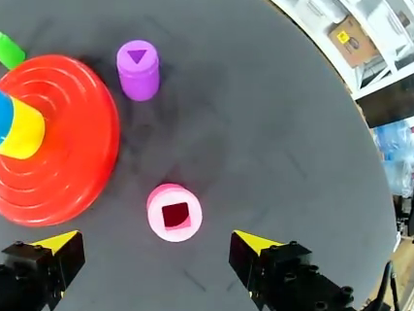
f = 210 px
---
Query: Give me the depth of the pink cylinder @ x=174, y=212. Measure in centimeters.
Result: 13 cm, roughly.
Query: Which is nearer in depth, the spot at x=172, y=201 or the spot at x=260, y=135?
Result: It's the spot at x=172, y=201.
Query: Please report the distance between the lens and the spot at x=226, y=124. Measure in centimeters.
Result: Depth: 20 cm.
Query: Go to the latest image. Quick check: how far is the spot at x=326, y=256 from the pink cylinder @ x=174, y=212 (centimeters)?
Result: Roughly 23 cm.
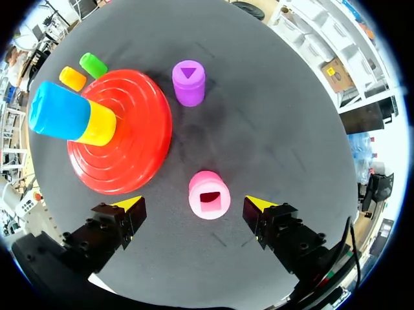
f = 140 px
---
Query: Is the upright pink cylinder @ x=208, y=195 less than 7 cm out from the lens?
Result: no
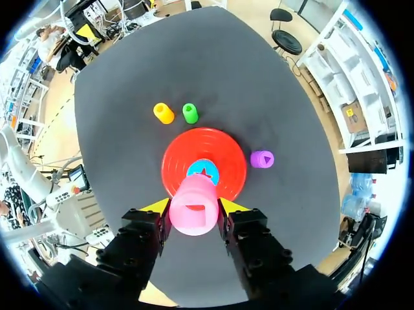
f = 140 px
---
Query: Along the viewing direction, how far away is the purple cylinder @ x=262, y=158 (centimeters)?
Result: Around 23 cm.
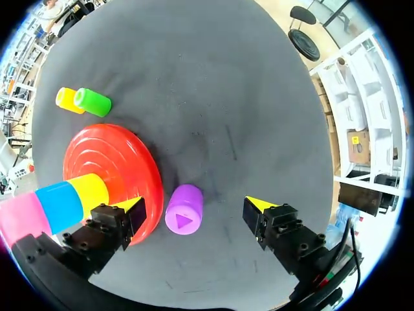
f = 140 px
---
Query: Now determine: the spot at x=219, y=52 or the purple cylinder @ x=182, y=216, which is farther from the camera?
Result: The spot at x=219, y=52 is further away.
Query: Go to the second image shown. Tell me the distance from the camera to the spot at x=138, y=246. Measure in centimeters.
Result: Roughly 15 cm from the viewpoint.
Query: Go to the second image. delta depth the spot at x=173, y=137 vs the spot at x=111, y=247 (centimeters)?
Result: About 12 cm further away.
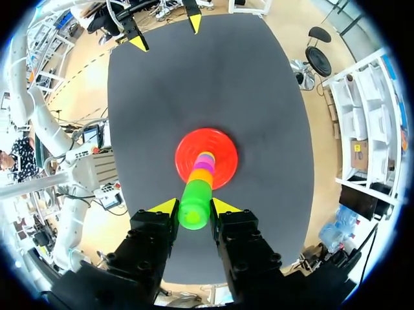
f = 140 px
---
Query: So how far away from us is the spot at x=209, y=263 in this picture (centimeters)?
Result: About 40 cm from the camera.
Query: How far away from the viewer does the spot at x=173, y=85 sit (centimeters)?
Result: 38 cm, roughly.
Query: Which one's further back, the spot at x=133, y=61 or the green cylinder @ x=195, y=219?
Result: The spot at x=133, y=61 is farther.
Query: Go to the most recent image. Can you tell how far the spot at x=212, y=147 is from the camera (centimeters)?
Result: Roughly 35 cm.
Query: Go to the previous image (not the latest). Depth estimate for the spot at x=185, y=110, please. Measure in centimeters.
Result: I'd estimate 15 cm.
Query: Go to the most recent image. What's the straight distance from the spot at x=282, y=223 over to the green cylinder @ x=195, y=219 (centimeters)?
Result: Just about 47 cm.
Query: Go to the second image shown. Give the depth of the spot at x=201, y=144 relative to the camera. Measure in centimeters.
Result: The camera is 16 cm from the spot at x=201, y=144.
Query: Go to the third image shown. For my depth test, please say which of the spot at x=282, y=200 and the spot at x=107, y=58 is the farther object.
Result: The spot at x=107, y=58 is farther.
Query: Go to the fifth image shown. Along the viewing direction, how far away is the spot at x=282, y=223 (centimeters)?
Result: That's 37 cm.
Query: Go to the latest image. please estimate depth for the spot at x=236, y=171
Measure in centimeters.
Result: Around 38 cm.
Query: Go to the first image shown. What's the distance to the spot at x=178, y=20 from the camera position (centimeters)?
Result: Roughly 20 cm.
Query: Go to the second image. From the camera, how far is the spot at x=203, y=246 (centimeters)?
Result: It's 16 cm away.
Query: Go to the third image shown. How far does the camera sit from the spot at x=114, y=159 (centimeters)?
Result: Approximately 29 cm.
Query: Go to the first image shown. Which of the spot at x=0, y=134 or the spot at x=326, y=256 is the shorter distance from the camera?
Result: The spot at x=0, y=134 sits closer.
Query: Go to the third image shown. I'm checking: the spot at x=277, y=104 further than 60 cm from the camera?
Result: no
